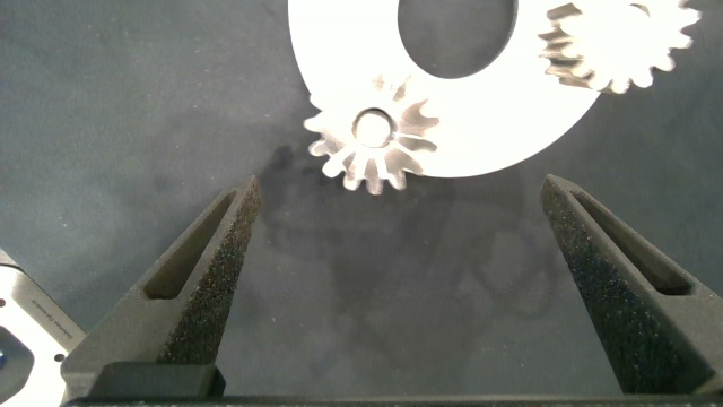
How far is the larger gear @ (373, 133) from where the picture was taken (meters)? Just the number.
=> 0.136
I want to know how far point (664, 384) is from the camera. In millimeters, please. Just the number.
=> 71
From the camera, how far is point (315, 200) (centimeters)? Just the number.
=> 19.1
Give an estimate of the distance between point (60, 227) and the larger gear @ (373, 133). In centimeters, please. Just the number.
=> 19.7
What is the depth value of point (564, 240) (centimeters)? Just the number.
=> 11.1
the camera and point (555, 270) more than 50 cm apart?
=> No.
